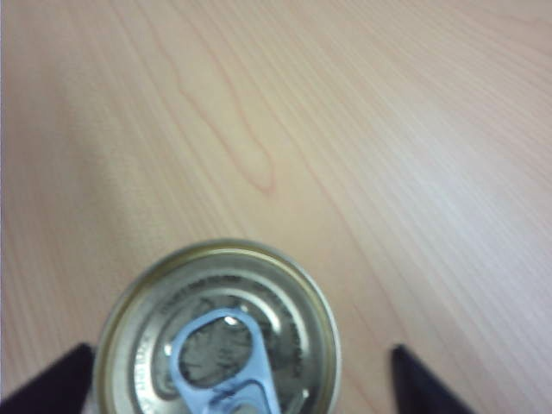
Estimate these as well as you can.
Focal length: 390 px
Input: Distance, the spot at (269, 13) to the spot at (348, 247) (mm)? Roughly is fine.
Output: 163 millimetres.
Input: Depth-wise, how much farther is the spot at (43, 15) than the spot at (503, 232) (mm)? Roughly is fine.
Output: 91 millimetres.
Input: Does the spot at (348, 247) lie beyond 80 millimetres of the camera? True or false?
Output: True.
Input: Now find how far the spot at (132, 91) is from the spot at (261, 50). Report lengths in mm. Roughly is fine.
Output: 80 millimetres.
Input: Could you figure out which of the spot at (261, 50) and the spot at (360, 133) is farther away?
Output: The spot at (261, 50).
Input: Could you check if the spot at (269, 13) is closer to the camera than 120 millimetres? True or false?
Output: False.
